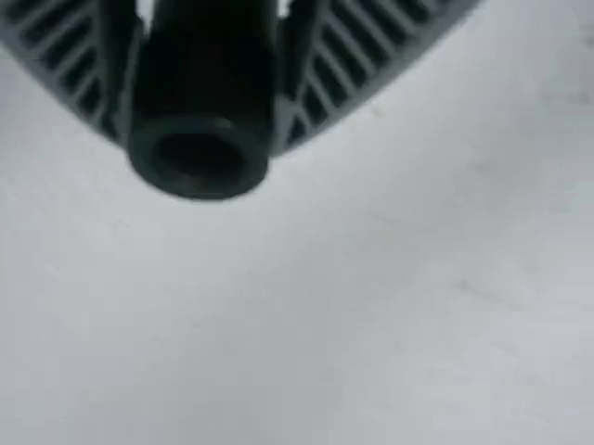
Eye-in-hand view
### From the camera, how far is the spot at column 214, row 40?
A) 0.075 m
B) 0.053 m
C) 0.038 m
A)

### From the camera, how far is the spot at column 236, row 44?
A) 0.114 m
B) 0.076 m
B)

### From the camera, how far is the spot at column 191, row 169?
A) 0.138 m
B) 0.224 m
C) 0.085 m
C)

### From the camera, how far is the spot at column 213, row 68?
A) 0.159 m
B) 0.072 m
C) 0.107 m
B)

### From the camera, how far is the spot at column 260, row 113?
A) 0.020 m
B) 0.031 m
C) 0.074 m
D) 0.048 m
C)

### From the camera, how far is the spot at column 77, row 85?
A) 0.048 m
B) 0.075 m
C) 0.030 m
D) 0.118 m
B)

